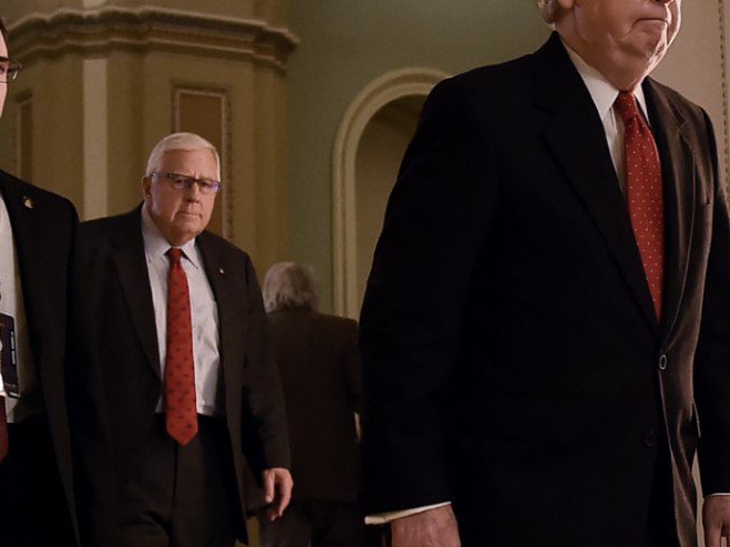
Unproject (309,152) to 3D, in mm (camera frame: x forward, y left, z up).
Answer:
(10467, 368, 803)

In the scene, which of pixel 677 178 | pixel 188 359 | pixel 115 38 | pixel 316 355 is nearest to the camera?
pixel 677 178

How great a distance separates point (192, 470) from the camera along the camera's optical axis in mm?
3510

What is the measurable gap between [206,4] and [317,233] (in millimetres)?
1877

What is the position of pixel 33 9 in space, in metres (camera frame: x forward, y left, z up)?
(9.42, 1.97, 1.57)

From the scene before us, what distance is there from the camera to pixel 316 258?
34.3 ft

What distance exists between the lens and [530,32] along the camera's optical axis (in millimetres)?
11138

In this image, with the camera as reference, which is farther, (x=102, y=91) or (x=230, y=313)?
(x=102, y=91)

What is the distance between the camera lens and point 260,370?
3.82 meters

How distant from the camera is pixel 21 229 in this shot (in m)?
2.31

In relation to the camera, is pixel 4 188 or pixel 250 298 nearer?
pixel 4 188

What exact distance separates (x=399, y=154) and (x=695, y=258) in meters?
9.81

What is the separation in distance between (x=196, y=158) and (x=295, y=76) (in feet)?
22.6

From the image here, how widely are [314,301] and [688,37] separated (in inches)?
82.6

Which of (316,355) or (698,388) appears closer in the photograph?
(698,388)

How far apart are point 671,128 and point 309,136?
335 inches

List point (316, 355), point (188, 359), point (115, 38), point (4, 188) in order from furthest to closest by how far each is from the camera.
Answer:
1. point (115, 38)
2. point (316, 355)
3. point (188, 359)
4. point (4, 188)

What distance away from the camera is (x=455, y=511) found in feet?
6.10

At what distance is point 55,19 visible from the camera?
912 centimetres

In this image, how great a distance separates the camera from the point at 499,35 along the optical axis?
11208 millimetres

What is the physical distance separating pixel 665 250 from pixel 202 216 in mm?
1884

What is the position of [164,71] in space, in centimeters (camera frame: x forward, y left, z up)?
(908, 115, 116)

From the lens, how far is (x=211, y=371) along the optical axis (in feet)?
11.9
